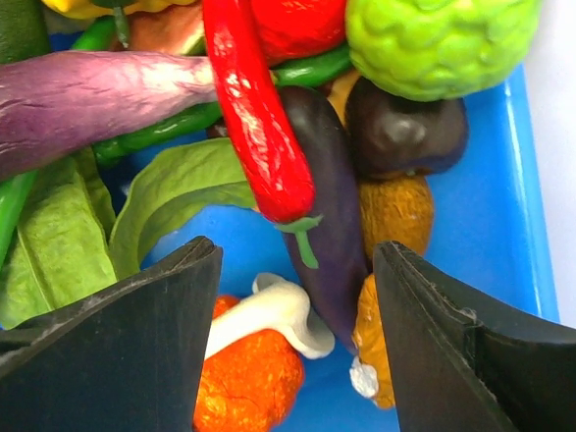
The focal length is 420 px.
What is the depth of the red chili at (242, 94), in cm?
16.5
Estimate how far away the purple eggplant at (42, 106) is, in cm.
15.5
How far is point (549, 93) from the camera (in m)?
0.326
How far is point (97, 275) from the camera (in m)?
0.196
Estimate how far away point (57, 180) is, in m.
0.204
